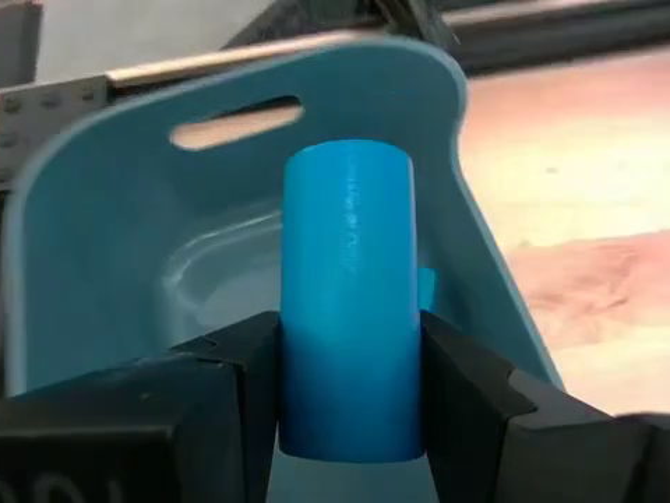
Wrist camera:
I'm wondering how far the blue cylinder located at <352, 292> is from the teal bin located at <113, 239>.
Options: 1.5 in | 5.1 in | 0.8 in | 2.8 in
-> 5.1 in
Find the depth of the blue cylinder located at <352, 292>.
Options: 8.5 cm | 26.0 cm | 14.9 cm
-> 8.5 cm
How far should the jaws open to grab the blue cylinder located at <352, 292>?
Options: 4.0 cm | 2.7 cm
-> 2.7 cm
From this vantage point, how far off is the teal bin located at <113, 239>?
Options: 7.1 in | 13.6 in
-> 7.1 in
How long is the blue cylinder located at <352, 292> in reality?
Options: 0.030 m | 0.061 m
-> 0.061 m
